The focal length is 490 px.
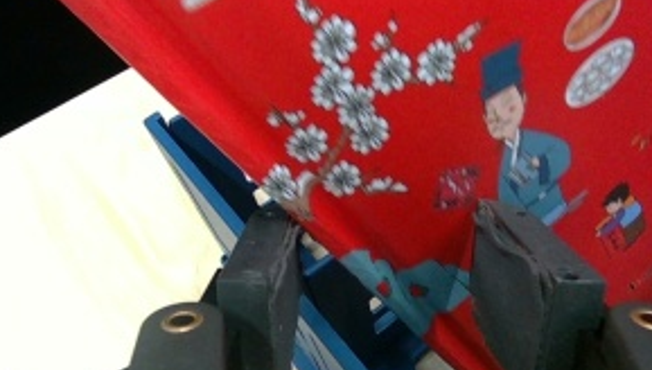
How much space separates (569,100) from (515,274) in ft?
0.195

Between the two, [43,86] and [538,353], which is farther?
[43,86]

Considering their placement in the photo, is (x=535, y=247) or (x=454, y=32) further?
(x=454, y=32)

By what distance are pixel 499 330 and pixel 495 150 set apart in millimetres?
47

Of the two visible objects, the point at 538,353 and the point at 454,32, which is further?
the point at 454,32

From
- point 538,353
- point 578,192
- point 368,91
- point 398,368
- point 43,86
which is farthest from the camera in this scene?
point 43,86

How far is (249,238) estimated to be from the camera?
82mm

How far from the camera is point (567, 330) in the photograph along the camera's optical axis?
0.222 ft

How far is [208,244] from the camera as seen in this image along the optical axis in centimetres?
24.9

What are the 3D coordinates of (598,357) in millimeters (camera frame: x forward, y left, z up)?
(64, -37, -24)

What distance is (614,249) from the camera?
14.7 centimetres

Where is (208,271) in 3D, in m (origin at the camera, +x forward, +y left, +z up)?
(0.239, 0.057, -0.042)

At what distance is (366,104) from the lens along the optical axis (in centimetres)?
9.7

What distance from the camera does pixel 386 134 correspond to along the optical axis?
0.330ft

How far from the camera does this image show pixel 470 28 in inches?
3.88

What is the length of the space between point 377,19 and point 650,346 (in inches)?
2.67

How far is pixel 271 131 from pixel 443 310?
0.207ft

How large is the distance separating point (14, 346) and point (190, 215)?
10.1 centimetres

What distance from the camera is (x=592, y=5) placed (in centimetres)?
10.7

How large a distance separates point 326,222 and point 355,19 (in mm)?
37

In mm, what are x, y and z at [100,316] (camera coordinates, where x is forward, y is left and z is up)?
(234, 107, -63)

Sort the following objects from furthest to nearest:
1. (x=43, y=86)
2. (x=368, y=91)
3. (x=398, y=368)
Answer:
(x=43, y=86) > (x=398, y=368) > (x=368, y=91)

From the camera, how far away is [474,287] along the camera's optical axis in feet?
0.302
